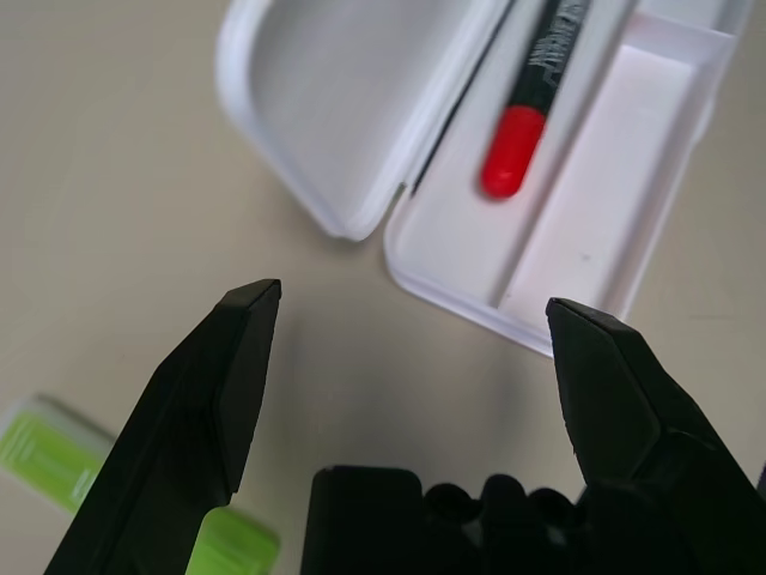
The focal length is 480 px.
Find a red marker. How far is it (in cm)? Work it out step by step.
Position in the image: (527, 120)
Opposite edges: (515, 89), (552, 103)
Apparent size = sqrt((552 - 515)^2 + (103 - 89)^2) = 40 px
Physical size: about 1.5 cm
Distance = focal length * physical size / apparent size = 480 * 1.5 / 40 = 18.0 cm
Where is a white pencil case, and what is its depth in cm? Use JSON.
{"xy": [348, 108], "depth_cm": 14.6}
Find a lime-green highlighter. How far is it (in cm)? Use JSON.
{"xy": [48, 461], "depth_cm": 16.3}
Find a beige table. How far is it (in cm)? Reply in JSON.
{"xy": [120, 180], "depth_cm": 20.2}
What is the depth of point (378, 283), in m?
0.176
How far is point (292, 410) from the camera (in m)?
0.170
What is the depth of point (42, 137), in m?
0.212
